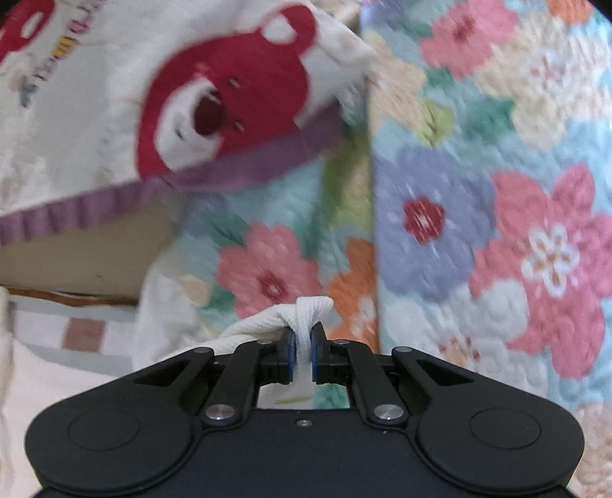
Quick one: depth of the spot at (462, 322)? Estimated at 20.8 cm.
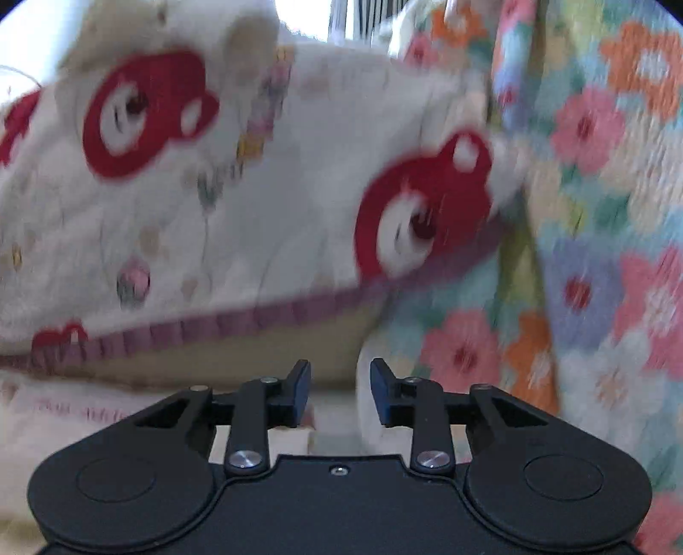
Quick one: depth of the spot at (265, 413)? Estimated at 7.3 cm.
